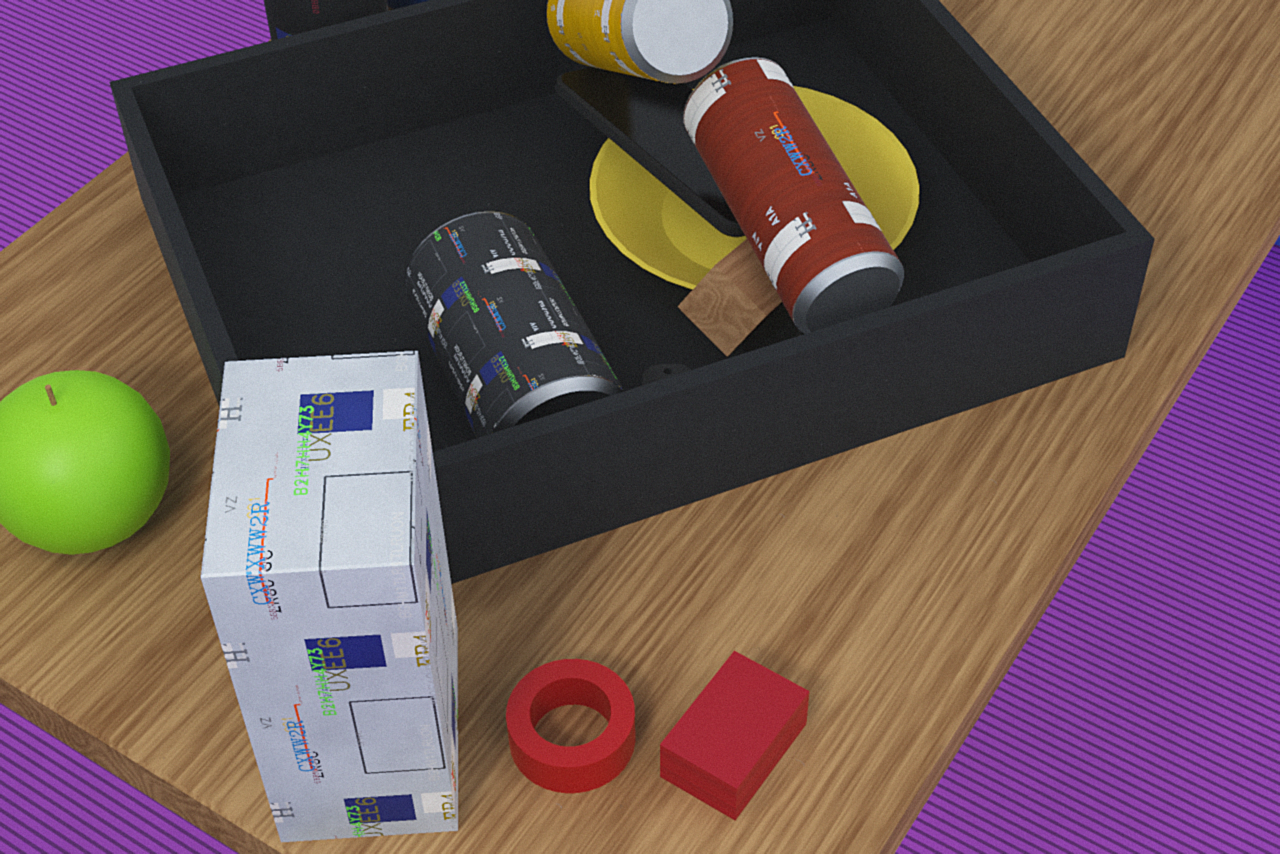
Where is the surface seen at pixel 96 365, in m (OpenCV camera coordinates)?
(-0.257, -0.029, 0.896)

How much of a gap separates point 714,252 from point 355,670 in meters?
0.36

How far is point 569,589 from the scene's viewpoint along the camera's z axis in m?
0.80

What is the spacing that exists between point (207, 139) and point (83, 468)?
0.808 ft

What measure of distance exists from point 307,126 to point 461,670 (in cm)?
33.8

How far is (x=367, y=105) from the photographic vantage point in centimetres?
98.1

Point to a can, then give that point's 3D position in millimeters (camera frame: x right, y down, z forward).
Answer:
[791, 195], at (66, -101, 826)

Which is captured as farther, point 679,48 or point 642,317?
point 642,317

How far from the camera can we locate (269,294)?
3.028ft

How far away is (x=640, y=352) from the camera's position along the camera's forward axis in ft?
2.93

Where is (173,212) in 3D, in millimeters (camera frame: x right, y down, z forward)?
(-211, -97, 856)

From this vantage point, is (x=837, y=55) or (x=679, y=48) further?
(x=837, y=55)

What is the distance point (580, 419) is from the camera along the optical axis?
0.77 metres

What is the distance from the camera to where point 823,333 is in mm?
798

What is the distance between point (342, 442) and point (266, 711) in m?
0.10

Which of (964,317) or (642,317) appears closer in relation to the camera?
(964,317)

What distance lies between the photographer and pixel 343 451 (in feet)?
2.08

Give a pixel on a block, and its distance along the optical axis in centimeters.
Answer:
(734, 734), 72.6 centimeters

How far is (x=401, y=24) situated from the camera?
0.95m
